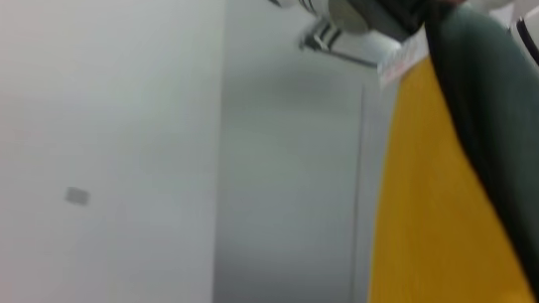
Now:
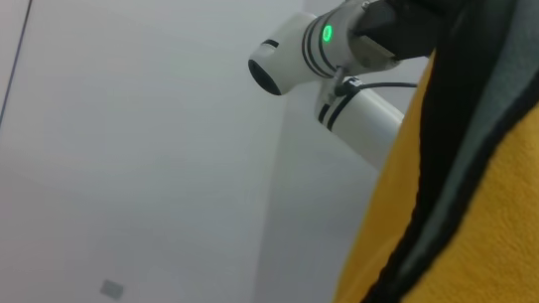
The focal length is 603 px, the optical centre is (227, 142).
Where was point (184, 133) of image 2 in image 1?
[125, 30]
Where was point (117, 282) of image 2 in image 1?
[81, 188]
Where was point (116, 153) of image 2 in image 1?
[56, 59]
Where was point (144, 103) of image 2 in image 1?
[77, 2]
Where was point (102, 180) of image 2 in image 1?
[46, 89]
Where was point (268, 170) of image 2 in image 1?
[217, 58]
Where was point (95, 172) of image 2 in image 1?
[37, 82]
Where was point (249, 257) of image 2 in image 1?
[208, 147]
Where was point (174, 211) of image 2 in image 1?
[126, 111]
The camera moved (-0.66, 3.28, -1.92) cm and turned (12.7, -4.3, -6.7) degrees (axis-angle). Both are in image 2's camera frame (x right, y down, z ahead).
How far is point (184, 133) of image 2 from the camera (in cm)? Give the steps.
In image 1: (125, 30)
Lens distortion: small
Without the rotation = (125, 30) rotated by (-12.7, 4.3, 6.7) degrees = (178, 157)
Shift in y = 157 - 133 = 24 px
Pixels from centre = 157 - 142 = 15 px
Depth = (focal length * move down - pixels from centre * move ahead) / shift = (603 * 3.28 - 15 * (-1.92)) / 24 = (1977.84 - (-28.8)) / 24 = 2006.64 / 24 = 83.6 cm
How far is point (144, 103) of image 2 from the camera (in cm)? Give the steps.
In image 1: (77, 2)
Lens distortion: small
Without the rotation = (77, 2) rotated by (-12.7, 4.3, 6.7) degrees = (137, 126)
Shift in y = 126 - 103 = 23 px
Pixels from centre = 126 - 142 = -16 px
Depth = (focal length * move down - pixels from centre * move ahead) / shift = (603 * 3.28 - (-16) * (-1.92)) / 23 = (1977.84 - 30.72) / 23 = 1947.12 / 23 = 84.7 cm
